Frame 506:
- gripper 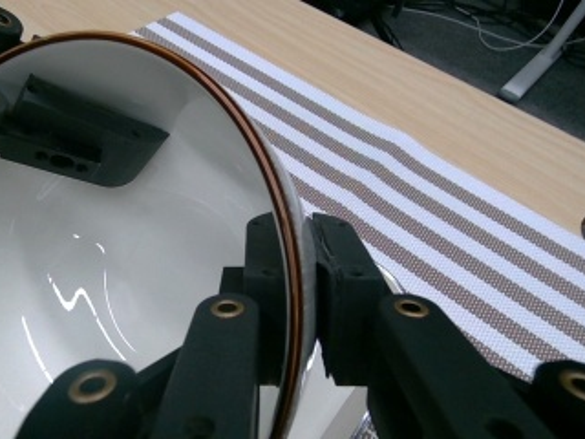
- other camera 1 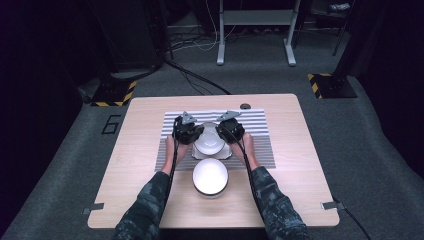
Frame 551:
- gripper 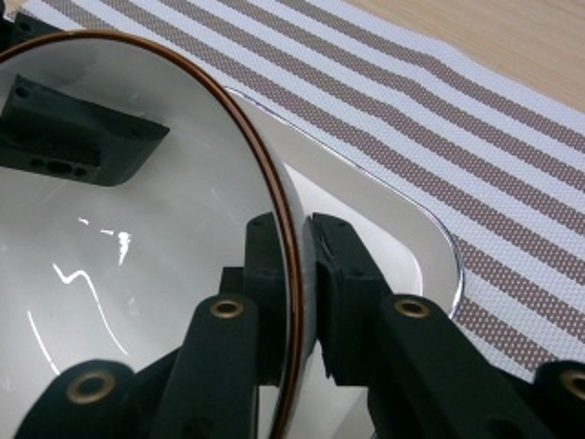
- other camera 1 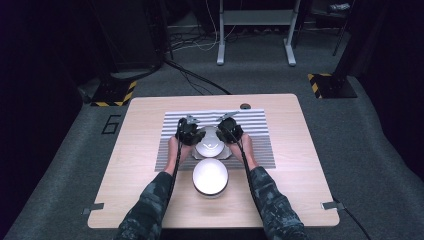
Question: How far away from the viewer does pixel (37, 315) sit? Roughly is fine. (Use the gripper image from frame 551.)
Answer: 5 inches

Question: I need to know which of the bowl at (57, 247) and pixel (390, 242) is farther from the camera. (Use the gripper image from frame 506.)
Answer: pixel (390, 242)

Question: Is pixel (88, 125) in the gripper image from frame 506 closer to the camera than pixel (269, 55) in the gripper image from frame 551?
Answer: yes

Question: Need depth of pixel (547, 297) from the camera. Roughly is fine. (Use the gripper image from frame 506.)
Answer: 9 inches

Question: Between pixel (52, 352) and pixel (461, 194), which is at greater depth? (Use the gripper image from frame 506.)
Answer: pixel (461, 194)

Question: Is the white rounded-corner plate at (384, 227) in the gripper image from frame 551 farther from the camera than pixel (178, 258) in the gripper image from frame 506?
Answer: yes

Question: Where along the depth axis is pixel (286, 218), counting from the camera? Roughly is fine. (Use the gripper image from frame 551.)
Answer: 3 inches

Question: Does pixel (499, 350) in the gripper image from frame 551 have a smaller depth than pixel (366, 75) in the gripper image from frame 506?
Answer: yes

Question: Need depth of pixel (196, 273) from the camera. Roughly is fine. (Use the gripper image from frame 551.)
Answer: 5 inches

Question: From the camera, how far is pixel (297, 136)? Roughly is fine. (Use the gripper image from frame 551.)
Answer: 7 inches

